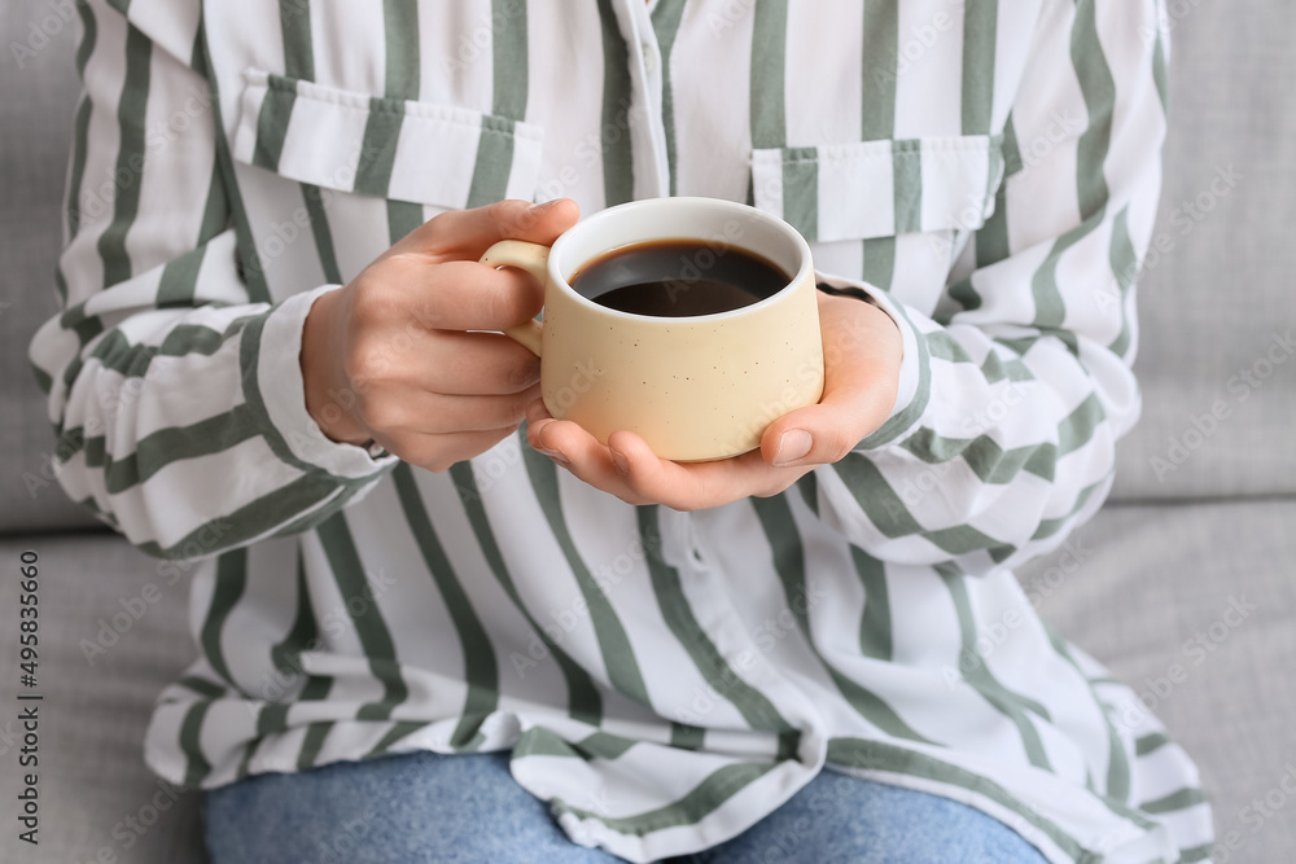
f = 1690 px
<question>Teleop here, how wide is the cream colored mug at (673, 354) so I can set the jaws?</question>
<answer>8.2 cm</answer>
<question>Guess how far the shirt pocket at (385, 144) is from the lens.</question>
<answer>71.7 cm</answer>
<question>From this vantage point, how far off is the cream colored mug at (673, 354)?</question>
<answer>51.9 cm</answer>
